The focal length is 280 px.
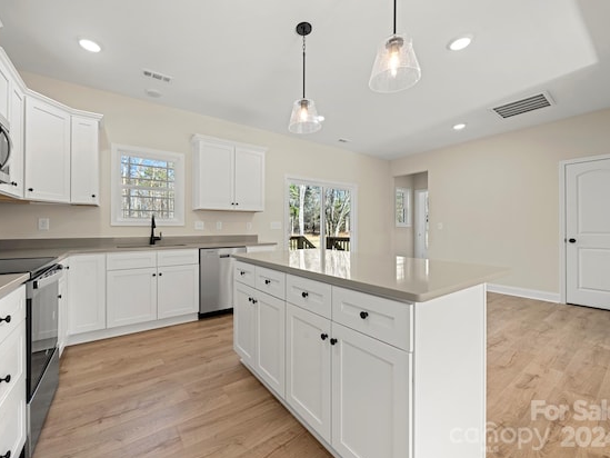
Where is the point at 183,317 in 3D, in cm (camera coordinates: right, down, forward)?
(-143, 104, 325)

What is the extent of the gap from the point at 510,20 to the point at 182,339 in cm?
390

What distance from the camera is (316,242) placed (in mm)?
5532

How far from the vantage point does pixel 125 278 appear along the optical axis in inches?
111

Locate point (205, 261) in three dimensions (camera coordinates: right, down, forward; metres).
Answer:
(-1.21, 0.40, 3.35)

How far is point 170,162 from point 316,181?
2.60 metres

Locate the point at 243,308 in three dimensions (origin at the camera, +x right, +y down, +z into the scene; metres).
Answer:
(-0.47, 0.61, 2.13)

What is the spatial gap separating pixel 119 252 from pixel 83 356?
0.96m

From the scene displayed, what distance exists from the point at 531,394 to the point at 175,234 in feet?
12.5

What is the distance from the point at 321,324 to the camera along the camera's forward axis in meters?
1.39

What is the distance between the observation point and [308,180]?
522cm

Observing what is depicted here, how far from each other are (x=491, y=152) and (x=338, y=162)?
103 inches

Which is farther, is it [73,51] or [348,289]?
[73,51]

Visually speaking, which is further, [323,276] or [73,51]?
[73,51]

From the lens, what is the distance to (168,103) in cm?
356

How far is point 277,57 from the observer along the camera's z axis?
2621 mm

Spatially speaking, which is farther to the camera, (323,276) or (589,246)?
(589,246)

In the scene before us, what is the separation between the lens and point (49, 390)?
5.47 feet

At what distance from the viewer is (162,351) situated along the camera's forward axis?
2492 mm

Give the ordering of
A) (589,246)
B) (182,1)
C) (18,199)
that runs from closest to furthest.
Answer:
(182,1), (18,199), (589,246)

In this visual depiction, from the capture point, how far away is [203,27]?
2219mm

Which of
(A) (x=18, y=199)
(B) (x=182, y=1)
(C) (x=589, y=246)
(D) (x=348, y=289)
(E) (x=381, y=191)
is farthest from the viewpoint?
(E) (x=381, y=191)

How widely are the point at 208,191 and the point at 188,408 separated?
2.59 m
